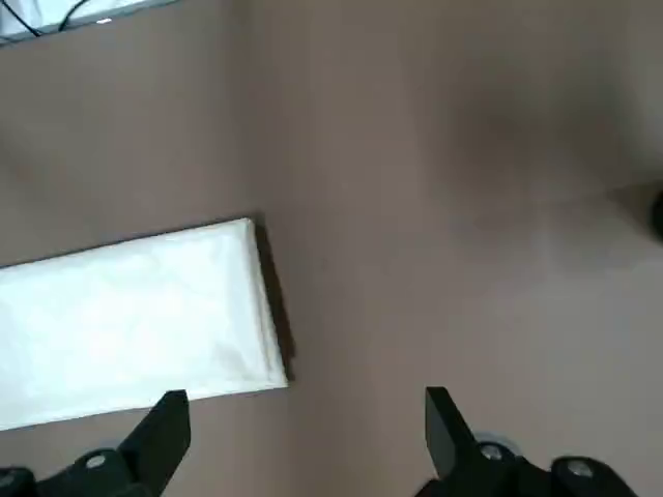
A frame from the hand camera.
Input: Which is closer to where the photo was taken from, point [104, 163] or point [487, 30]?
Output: point [487, 30]
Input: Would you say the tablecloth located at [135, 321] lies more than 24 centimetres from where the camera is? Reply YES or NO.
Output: YES
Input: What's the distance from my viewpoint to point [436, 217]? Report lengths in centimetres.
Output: ~51.9 centimetres
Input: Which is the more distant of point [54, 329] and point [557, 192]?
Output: point [54, 329]
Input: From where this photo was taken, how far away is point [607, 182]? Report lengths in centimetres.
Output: ~49.0 centimetres
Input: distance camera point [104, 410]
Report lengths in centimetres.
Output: ~60.3 centimetres
